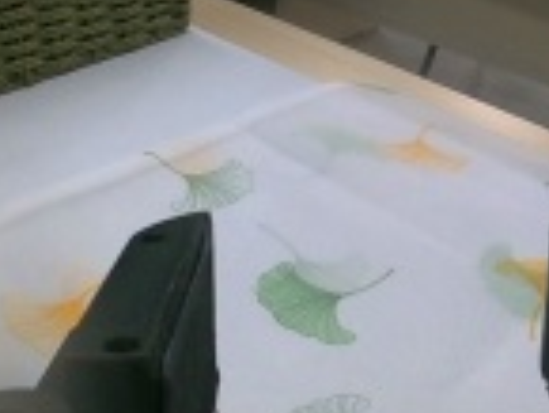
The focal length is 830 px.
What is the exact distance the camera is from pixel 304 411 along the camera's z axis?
0.952ft

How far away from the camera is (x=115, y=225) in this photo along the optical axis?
381 mm

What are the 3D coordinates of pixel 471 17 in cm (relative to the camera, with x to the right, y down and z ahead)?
(37.3, -35.7, 154.6)

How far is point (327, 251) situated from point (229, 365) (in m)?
0.087

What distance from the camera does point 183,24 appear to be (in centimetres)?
58.1

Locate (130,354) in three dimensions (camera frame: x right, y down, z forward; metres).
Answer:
(-0.012, 0.013, 0.072)

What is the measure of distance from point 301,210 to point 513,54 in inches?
48.35

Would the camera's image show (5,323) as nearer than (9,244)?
Yes

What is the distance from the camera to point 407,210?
0.407 m

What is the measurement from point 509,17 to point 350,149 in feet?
3.776

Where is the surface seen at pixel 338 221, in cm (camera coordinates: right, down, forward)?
(3.1, 0.7, 39.5)

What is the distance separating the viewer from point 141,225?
38.2 cm

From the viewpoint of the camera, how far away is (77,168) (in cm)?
42.2

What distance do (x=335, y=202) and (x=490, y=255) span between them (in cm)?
8.1

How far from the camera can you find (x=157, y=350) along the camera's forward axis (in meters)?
0.073

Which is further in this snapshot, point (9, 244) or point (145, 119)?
point (145, 119)

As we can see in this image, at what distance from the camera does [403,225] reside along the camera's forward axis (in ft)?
1.300

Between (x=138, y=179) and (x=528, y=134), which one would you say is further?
(x=528, y=134)

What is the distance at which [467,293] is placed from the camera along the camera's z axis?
35.3 cm

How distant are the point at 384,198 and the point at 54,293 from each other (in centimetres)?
16.9

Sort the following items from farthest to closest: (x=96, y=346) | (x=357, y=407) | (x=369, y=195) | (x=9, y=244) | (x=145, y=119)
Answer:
(x=145, y=119) → (x=369, y=195) → (x=9, y=244) → (x=357, y=407) → (x=96, y=346)

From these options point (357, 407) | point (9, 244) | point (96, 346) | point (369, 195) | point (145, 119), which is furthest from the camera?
point (145, 119)

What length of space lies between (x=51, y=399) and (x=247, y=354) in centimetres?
24.6
